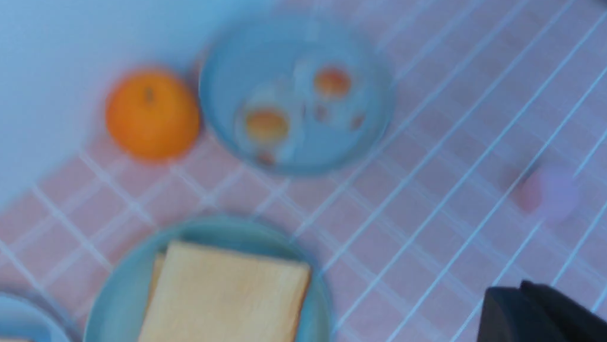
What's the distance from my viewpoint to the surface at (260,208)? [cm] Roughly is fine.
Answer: 51 cm.
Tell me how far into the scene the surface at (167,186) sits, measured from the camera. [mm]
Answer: 504 mm.
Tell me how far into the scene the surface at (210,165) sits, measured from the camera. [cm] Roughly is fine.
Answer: 52 cm.
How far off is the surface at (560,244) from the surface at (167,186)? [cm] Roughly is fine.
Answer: 39 cm.
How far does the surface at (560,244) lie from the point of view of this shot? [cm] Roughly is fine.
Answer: 53 cm.
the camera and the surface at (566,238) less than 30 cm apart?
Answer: No.
